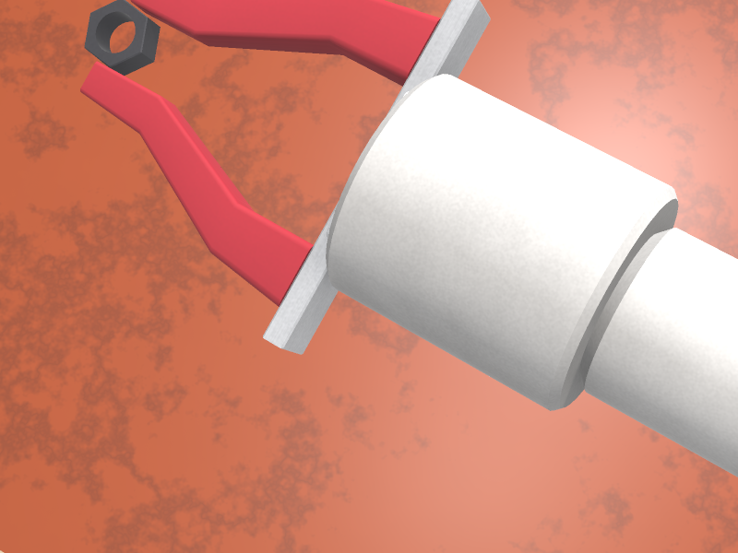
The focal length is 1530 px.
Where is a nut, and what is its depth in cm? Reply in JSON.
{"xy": [103, 31], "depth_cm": 39.4}
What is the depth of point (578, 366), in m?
0.342
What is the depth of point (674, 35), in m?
1.753
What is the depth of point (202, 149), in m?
0.379
